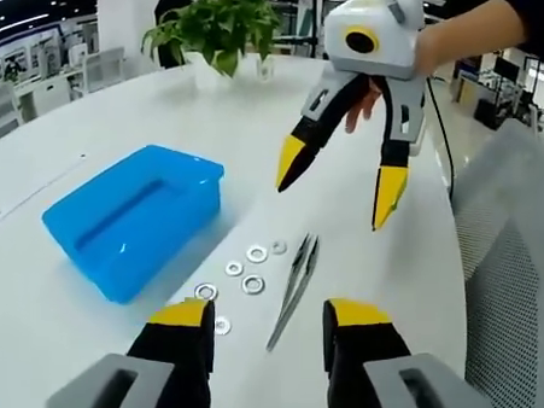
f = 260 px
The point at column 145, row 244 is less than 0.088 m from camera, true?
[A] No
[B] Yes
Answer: [A]
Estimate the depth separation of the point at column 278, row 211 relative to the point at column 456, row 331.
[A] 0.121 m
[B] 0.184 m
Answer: [A]
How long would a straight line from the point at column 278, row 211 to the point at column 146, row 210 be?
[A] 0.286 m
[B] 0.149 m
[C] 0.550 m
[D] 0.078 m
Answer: [B]
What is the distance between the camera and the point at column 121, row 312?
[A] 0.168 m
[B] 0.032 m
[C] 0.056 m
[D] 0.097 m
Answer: [A]
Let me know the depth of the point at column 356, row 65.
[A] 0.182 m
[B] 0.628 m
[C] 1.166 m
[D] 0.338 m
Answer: [A]
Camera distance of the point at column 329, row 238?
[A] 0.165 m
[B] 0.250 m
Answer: [B]
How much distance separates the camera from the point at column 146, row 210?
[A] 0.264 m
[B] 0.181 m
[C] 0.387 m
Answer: [A]
